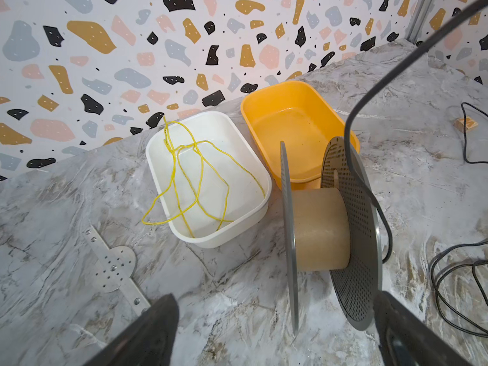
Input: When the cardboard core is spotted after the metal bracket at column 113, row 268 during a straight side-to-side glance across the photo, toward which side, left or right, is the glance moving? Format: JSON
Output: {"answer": "right"}
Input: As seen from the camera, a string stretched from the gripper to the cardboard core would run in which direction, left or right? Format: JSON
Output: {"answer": "right"}
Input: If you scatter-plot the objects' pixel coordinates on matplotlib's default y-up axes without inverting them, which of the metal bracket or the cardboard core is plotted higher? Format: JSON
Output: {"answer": "the metal bracket"}
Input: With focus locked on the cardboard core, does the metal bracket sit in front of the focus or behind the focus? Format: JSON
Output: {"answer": "behind the focus"}
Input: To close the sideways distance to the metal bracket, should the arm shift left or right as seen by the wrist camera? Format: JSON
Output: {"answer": "left"}
